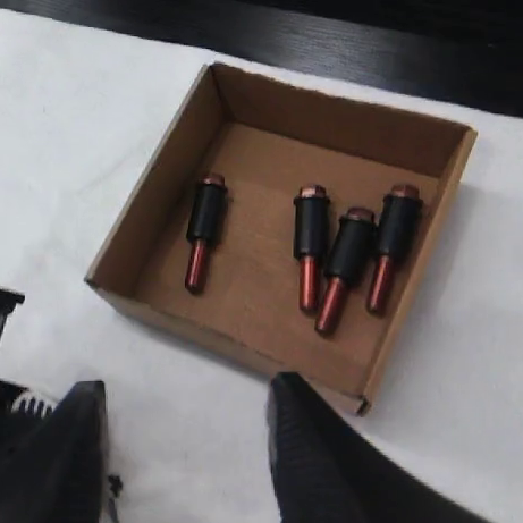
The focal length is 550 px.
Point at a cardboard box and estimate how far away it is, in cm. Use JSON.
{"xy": [158, 204], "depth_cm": 32.6}
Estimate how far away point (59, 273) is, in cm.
34.7
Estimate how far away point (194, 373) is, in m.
0.309
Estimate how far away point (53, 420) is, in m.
0.097
